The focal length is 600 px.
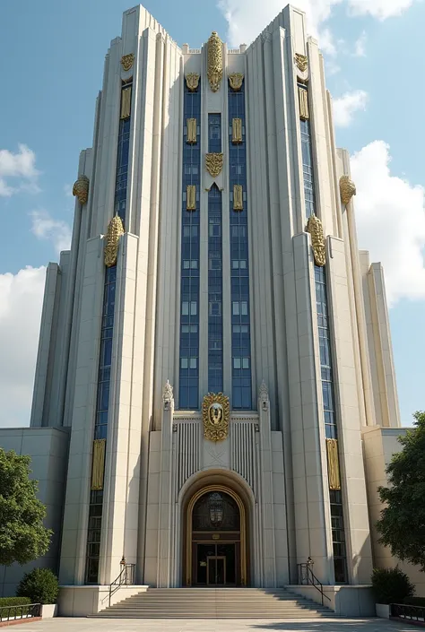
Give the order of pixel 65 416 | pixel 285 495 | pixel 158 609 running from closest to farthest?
pixel 158 609
pixel 285 495
pixel 65 416

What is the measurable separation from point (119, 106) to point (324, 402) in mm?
33642

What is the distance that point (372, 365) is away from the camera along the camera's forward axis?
57.2m

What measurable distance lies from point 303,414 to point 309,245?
547 inches

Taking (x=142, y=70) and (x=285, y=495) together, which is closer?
(x=285, y=495)

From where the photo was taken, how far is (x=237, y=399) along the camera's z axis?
159 ft

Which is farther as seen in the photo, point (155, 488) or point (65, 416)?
point (65, 416)

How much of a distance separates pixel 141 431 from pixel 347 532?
1669 centimetres

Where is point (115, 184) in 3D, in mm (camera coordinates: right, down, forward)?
(-8774, -11888, 54094)

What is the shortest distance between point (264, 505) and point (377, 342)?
22061 millimetres

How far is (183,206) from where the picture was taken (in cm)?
5506

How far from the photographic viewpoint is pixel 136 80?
5597cm

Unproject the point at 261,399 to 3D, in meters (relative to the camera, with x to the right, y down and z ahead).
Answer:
(3.75, 6.40, 46.06)

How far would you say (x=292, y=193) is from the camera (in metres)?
52.0

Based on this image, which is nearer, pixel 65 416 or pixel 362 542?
pixel 362 542

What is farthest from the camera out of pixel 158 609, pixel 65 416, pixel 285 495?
pixel 65 416

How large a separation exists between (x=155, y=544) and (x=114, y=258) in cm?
2232

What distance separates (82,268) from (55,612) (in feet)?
104

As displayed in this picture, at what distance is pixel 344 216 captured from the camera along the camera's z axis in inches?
2366

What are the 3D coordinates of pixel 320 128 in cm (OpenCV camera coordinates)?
(1001, -1736, 5556)

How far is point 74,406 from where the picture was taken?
46250 mm

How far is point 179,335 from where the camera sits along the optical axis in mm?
50656

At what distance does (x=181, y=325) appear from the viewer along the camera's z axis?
51.1m
